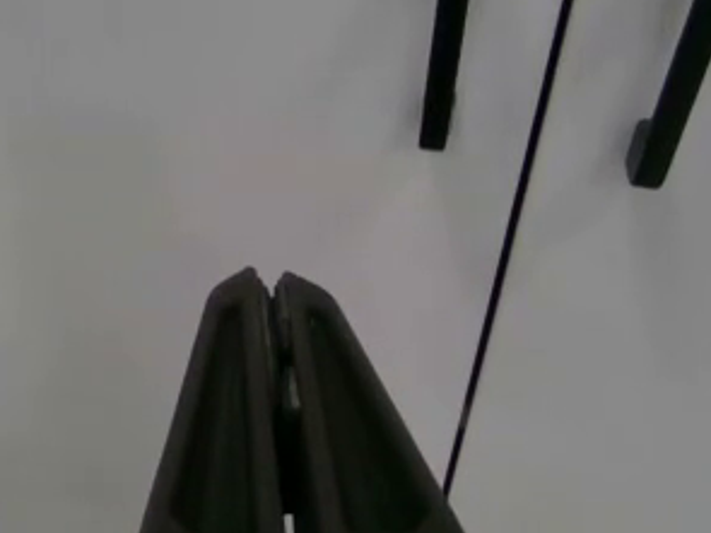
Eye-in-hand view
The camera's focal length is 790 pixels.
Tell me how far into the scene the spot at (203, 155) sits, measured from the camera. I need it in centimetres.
Estimated at 36.2 centimetres.

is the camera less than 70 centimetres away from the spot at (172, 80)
Yep

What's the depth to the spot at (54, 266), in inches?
Roughly 16.3 inches from the viewpoint.

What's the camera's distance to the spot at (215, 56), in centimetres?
Close to 33.3 centimetres.

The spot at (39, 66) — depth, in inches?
The camera is 13.6 inches from the spot at (39, 66).

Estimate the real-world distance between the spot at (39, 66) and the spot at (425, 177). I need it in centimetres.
It comes to 17.9 centimetres.

